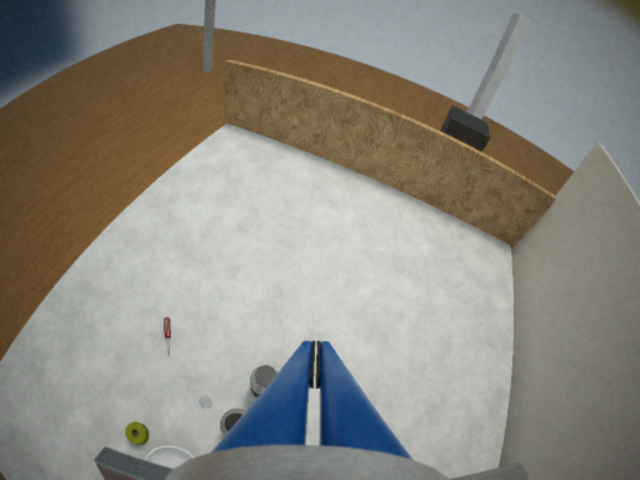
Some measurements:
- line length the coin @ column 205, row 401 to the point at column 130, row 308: 23 cm
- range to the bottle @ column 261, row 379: 38 cm
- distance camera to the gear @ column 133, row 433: 35 cm
